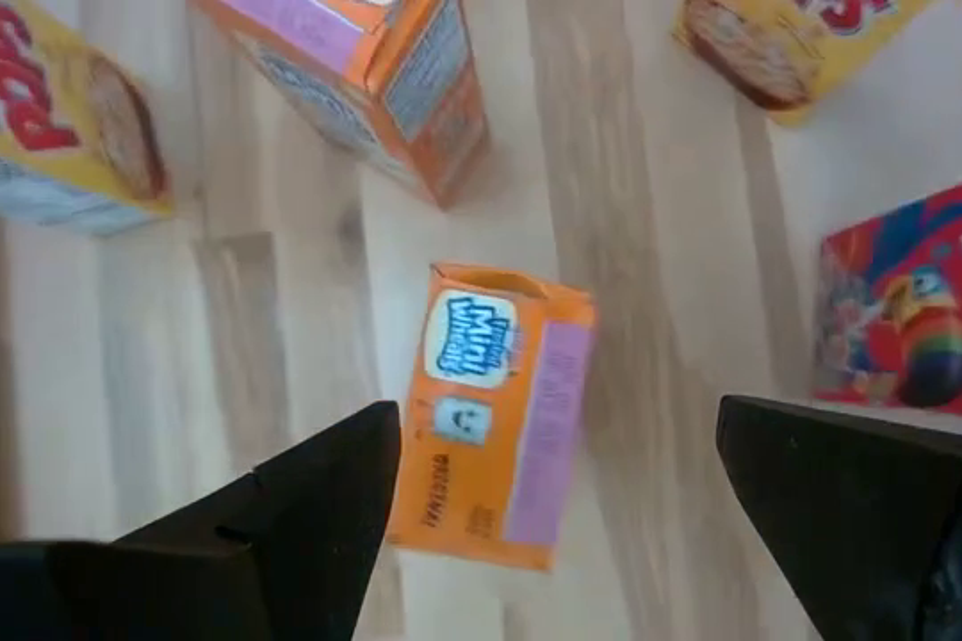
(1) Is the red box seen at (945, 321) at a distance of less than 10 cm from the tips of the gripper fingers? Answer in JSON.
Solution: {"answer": false}
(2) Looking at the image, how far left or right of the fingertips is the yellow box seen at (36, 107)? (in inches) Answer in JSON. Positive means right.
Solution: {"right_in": -7}
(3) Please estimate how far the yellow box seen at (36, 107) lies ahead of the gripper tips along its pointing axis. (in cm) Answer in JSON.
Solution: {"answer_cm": 12}
